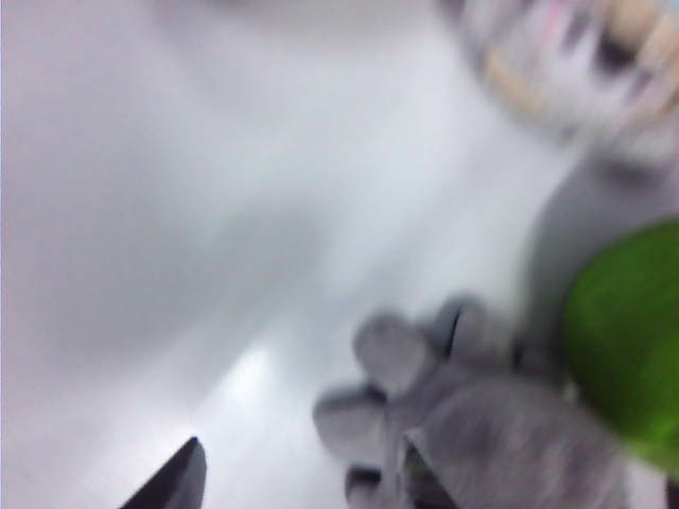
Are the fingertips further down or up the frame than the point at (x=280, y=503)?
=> Up.
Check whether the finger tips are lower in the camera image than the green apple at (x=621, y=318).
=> Yes.
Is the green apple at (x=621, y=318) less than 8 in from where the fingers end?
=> Yes.
